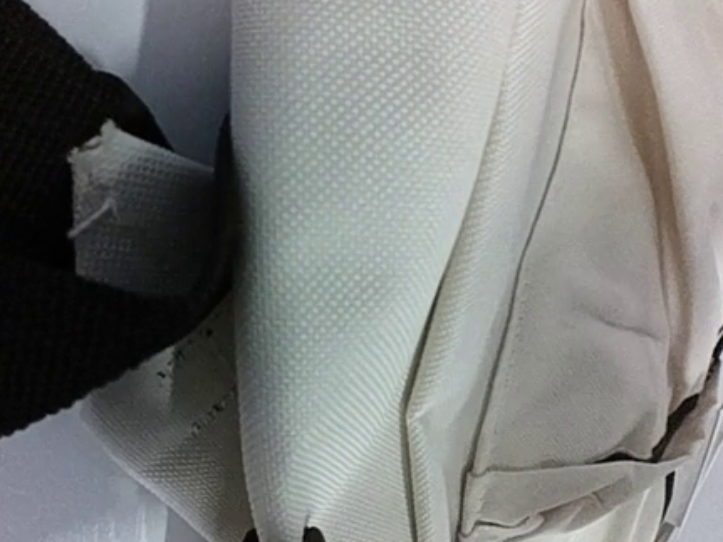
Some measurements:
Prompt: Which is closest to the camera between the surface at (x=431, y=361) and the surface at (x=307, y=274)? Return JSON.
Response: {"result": "surface at (x=307, y=274)"}

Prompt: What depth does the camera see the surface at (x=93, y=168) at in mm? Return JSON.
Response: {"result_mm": 66}

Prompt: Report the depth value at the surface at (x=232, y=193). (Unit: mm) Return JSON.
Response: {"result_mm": 76}

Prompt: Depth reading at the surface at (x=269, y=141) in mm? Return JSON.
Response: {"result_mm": 71}

